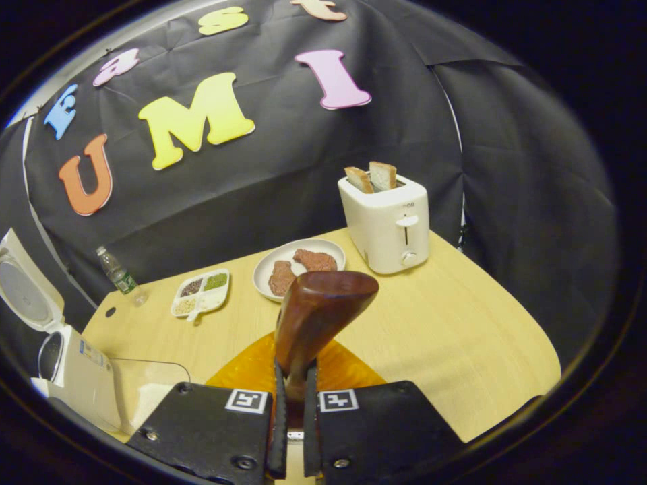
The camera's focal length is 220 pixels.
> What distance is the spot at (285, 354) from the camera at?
9 centimetres
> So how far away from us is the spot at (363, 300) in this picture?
7 centimetres
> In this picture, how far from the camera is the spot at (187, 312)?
38 centimetres
